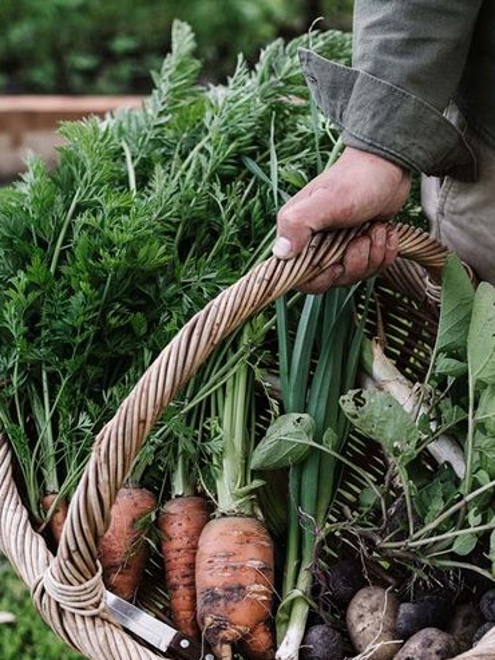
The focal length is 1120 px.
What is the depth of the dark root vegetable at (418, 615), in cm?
117.9
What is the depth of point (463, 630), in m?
1.189
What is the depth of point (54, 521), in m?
1.302
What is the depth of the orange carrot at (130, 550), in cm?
129.1
